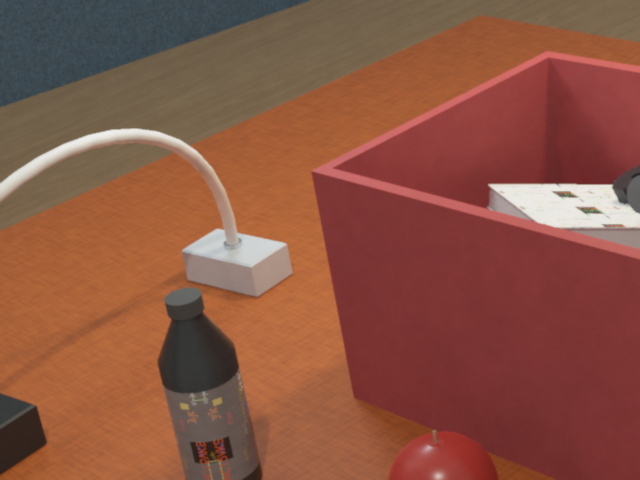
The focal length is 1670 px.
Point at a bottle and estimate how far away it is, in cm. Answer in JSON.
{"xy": [206, 394], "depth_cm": 131.9}
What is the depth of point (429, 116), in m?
1.452
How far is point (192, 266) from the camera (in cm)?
173.7
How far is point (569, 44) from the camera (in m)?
2.220
